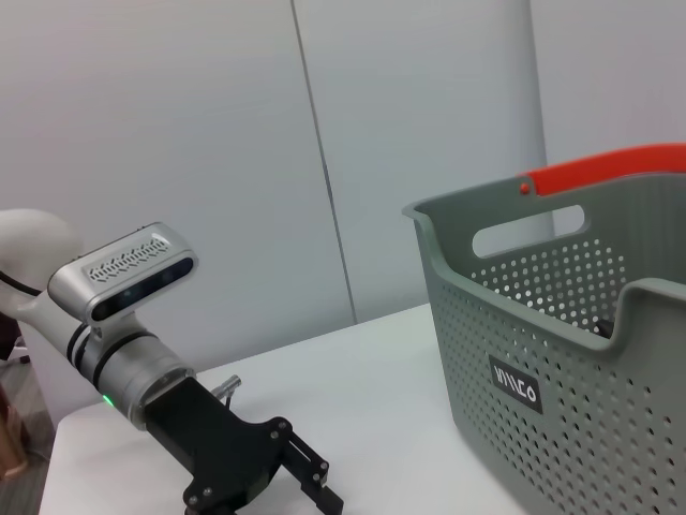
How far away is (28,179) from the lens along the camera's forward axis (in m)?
0.74

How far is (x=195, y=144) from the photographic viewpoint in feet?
2.59

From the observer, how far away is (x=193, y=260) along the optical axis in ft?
1.55

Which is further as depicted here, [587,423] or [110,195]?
[110,195]

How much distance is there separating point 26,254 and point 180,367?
6.15 inches

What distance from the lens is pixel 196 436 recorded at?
457 mm

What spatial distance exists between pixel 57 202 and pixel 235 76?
0.25 m

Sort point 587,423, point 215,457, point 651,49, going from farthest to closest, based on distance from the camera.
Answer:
point 651,49, point 215,457, point 587,423

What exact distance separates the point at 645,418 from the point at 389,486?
25.8cm

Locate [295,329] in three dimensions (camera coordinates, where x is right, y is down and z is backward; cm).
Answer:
(-7.4, 9.6, -88.1)

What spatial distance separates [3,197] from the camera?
2.420ft

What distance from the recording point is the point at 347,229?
87.3 cm

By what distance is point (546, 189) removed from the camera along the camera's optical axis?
0.58 metres

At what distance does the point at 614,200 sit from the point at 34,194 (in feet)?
2.03

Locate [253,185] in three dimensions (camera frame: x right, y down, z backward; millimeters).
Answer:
(-122, -94, -821)

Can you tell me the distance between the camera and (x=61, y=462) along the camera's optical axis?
65.0cm

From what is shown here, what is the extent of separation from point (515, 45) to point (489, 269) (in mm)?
432

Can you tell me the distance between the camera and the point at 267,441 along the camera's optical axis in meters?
0.46

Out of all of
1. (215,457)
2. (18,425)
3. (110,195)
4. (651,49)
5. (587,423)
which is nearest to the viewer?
(587,423)

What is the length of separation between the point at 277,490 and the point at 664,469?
325mm

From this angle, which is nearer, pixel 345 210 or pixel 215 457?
pixel 215 457

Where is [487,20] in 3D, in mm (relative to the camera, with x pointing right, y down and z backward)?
(180, -314, -860)

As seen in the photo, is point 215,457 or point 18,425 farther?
point 18,425
